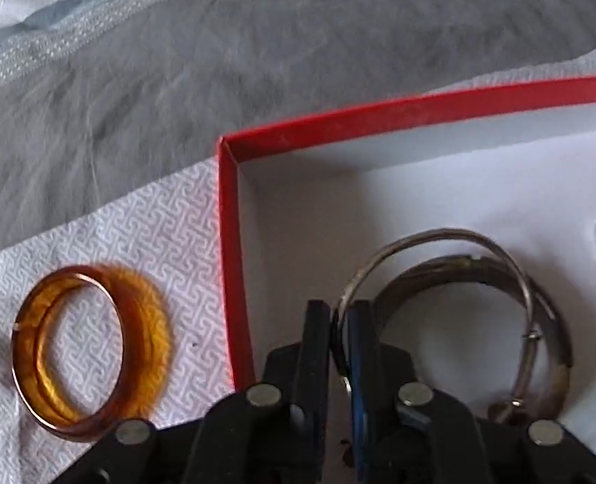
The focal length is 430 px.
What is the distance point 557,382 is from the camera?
117 millimetres

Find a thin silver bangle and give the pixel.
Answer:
(441, 237)

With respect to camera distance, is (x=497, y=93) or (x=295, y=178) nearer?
(x=497, y=93)

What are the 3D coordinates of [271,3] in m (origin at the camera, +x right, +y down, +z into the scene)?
(-0.019, -0.146, 0.231)

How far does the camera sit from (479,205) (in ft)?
0.502

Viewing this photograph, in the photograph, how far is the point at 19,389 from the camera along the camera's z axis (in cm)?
14.6

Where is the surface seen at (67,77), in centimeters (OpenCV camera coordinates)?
(-15.3, -10.2, 23.2)

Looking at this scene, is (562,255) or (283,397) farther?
(562,255)

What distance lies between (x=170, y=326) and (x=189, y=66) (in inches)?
5.50

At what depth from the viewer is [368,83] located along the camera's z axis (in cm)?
18.7

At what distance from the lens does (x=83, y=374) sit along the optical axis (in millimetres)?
154

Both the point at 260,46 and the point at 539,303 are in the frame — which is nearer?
the point at 539,303

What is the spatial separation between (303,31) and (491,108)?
0.120 meters

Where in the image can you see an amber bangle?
(91, 349)

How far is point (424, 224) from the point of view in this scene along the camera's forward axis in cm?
15.4

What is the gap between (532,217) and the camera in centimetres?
14.8

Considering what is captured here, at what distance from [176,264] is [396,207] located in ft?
0.293

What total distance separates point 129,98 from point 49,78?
0.286ft

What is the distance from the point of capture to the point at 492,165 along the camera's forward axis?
0.158 metres

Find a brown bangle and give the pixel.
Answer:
[557,376]
